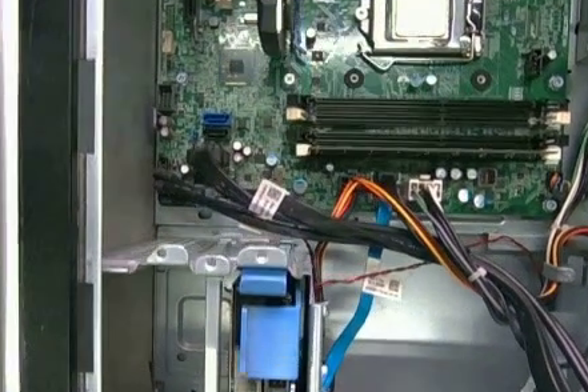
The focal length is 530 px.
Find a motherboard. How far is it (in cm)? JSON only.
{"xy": [382, 42], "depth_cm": 31.3}
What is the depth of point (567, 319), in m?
0.275
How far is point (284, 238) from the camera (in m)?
0.291
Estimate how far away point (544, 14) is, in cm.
31.0
